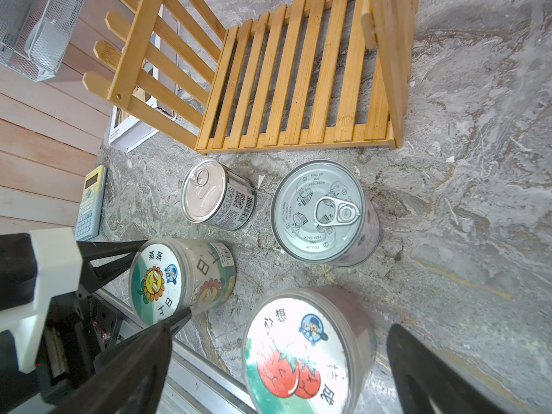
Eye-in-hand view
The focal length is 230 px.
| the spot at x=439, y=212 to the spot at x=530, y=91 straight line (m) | 0.115 |
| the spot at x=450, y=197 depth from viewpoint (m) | 0.201 |
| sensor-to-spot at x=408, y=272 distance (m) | 0.206 |
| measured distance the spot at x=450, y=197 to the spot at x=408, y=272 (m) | 0.071 |
